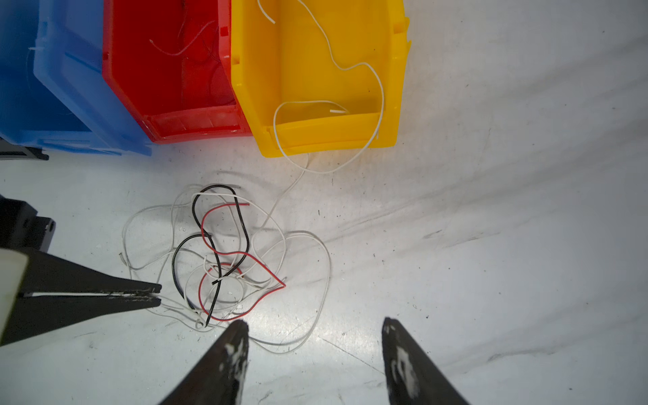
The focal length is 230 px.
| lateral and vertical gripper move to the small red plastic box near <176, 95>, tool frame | Left: 6.3 inches; up: 3.0 inches. |
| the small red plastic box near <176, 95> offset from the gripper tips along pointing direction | 8.5 inches. |
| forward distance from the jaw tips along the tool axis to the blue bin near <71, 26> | 5.8 inches. |
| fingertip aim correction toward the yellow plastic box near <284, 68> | Left: 1.3 inches; up: 3.9 inches. |
